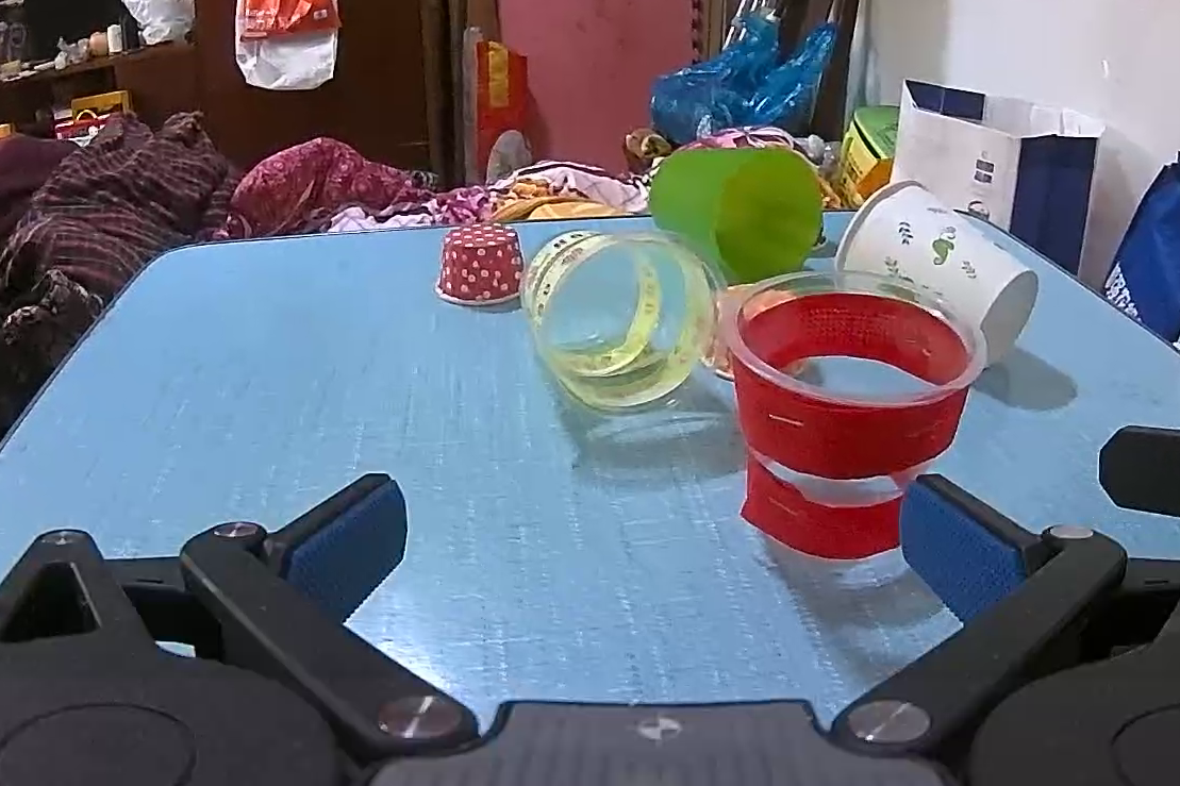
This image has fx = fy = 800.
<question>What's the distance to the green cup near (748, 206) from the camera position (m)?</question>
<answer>Around 0.394 m</answer>
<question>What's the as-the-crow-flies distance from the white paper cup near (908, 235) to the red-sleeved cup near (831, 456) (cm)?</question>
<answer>Around 17.1 cm</answer>
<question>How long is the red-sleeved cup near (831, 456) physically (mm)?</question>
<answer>Around 86 mm</answer>
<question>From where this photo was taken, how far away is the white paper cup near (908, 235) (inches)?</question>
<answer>Around 13.3 in</answer>
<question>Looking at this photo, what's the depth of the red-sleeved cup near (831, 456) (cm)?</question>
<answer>Around 19.7 cm</answer>
